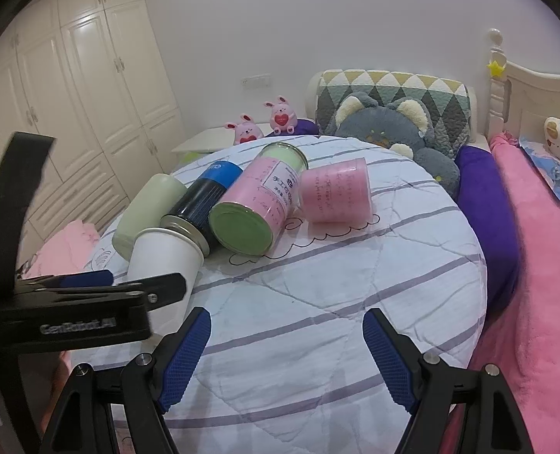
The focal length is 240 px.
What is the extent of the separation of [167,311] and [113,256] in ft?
0.690

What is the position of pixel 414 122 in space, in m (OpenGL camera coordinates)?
(0.460, 0.376, -0.682)

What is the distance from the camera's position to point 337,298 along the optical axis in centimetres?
17.5

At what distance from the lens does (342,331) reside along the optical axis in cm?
15.3

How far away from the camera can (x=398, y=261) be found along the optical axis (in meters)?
0.188

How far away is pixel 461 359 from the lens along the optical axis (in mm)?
113

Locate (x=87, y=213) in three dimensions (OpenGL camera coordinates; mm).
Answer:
(-1487, 146, -1405)

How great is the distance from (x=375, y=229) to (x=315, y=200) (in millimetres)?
67

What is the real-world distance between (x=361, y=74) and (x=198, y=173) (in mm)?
866

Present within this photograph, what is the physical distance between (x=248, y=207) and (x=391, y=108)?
0.791m

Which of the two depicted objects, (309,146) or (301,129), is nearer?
(309,146)

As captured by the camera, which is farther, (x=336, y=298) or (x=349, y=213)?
(x=349, y=213)

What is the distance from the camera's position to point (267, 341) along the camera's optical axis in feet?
0.523

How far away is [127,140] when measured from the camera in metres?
1.547

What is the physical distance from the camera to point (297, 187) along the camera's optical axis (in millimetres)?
254

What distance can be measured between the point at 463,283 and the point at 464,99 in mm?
883

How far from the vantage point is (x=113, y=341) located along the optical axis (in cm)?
7.3

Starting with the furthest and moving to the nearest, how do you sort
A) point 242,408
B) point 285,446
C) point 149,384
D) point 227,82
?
point 227,82
point 242,408
point 285,446
point 149,384

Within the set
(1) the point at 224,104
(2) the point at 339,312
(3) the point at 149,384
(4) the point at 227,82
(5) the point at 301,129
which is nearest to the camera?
(3) the point at 149,384

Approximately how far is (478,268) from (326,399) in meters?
0.180

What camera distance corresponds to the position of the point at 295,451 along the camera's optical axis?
9.3 cm

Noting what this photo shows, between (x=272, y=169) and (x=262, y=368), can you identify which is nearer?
(x=262, y=368)

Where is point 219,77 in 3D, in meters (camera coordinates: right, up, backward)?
(-0.421, 1.049, -1.391)
